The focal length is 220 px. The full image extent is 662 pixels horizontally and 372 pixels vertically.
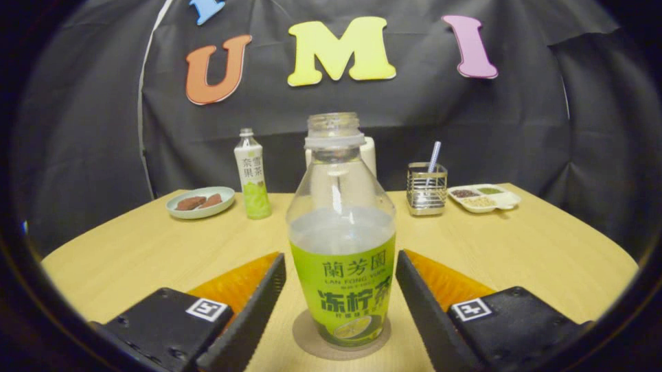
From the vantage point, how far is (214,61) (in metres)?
0.580

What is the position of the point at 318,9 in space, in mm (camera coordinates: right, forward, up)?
(-53, 489, 654)

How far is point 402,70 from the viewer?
52.2cm

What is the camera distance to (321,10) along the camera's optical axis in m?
0.490

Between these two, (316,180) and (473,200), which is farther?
(473,200)

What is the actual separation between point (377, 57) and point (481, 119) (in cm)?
37.9

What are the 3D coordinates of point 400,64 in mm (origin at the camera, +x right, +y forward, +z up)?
(194, 519, 394)

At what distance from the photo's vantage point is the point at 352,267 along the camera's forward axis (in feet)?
0.349

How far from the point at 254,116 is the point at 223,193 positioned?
0.282 meters

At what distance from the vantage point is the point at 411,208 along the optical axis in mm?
395

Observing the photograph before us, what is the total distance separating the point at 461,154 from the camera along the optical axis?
1.848 ft

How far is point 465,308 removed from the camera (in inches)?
2.54

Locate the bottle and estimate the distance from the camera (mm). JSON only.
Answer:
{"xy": [342, 246], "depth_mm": 105}

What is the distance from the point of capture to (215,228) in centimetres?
39.0

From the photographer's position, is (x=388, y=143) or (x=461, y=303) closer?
(x=461, y=303)

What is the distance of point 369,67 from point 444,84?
227 mm

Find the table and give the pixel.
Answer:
(537, 253)

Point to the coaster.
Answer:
[310, 346]

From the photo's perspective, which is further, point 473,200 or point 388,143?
point 388,143

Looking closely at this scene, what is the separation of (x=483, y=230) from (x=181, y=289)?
467 millimetres
